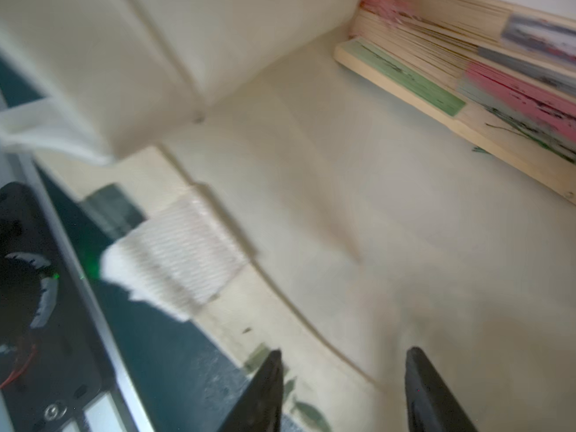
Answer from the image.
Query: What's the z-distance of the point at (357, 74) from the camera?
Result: The camera is 8.5 in from the point at (357, 74).
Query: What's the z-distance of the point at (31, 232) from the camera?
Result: The camera is 11.9 in from the point at (31, 232).
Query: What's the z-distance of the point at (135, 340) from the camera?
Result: The camera is 10.5 in from the point at (135, 340).
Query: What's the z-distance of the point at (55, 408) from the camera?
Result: The camera is 10.3 in from the point at (55, 408).
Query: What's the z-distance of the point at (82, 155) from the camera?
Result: The camera is 3.2 in from the point at (82, 155).
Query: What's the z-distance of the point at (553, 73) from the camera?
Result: The camera is 6.2 in from the point at (553, 73).
